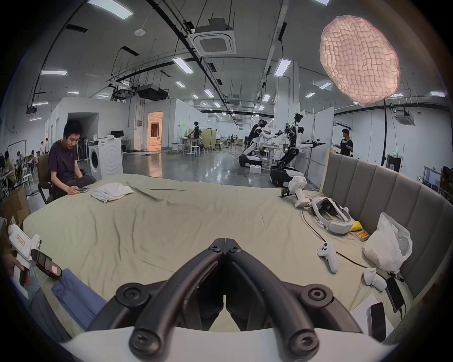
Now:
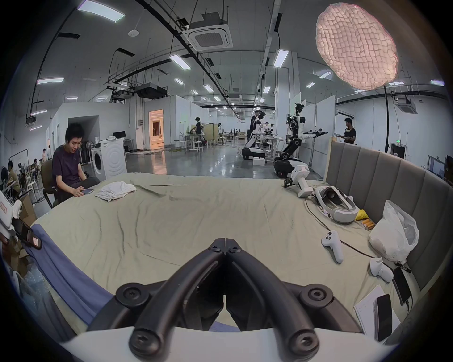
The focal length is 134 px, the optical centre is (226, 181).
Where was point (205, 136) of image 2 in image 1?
[202, 141]
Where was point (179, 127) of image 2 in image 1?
[177, 130]
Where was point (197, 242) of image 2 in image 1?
[195, 249]
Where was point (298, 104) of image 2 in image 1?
[297, 114]
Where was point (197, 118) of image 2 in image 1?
[196, 122]
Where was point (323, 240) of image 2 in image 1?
[319, 251]
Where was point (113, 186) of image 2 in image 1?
[110, 187]
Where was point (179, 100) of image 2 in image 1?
[179, 104]
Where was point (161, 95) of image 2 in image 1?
[162, 97]
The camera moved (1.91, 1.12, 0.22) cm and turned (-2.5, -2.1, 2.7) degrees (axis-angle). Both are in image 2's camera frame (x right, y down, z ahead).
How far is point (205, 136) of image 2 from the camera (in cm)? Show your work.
In image 1: (202, 141)
Lens distortion: small
Corrected for the turn = (202, 141) rotated by (2.5, 2.1, -2.7) degrees = (205, 136)
Parallax in x = 205 - 205 = 0 px, too small to triangulate
Estimated depth ≈ 654.2 cm
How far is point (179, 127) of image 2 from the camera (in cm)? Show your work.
In image 1: (177, 130)
Lens distortion: too large to triangulate
Estimated depth ≈ 645.3 cm
